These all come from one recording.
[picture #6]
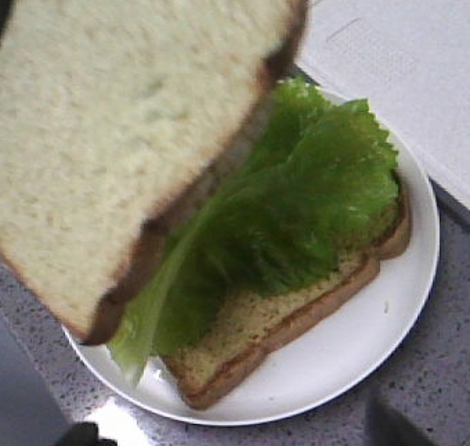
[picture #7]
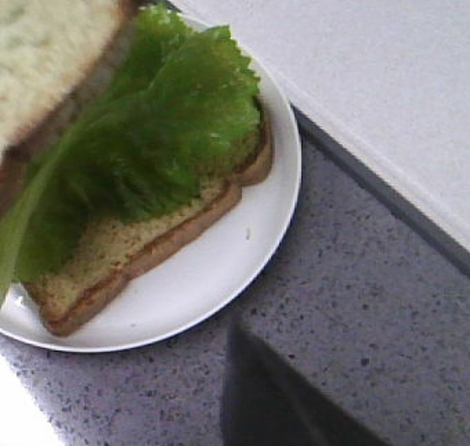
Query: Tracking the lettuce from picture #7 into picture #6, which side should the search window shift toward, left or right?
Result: right
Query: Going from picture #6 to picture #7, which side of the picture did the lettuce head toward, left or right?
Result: left
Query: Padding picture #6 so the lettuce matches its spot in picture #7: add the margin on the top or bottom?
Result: bottom
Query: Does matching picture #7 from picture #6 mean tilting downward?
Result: yes
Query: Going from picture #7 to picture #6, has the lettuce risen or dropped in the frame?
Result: dropped
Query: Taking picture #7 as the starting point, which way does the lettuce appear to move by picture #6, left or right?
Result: right
